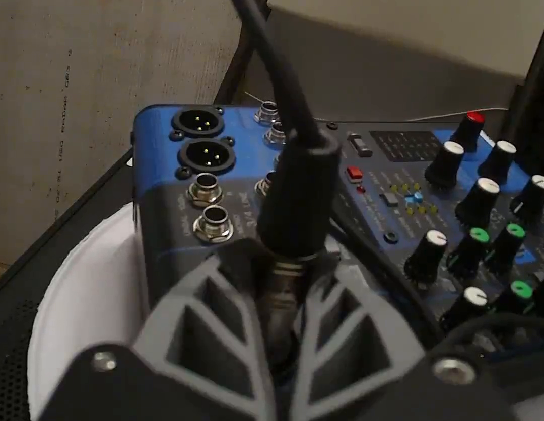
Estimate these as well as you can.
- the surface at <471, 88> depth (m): 1.06
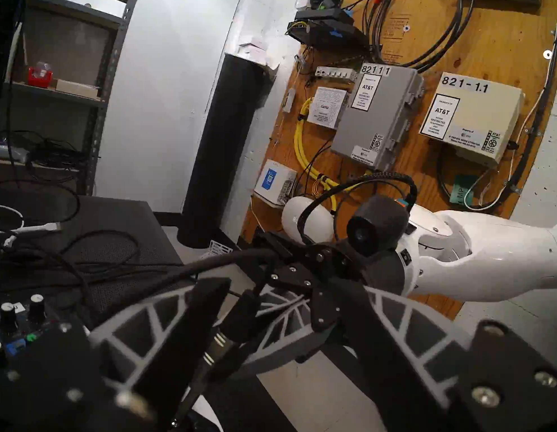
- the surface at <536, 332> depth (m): 0.70
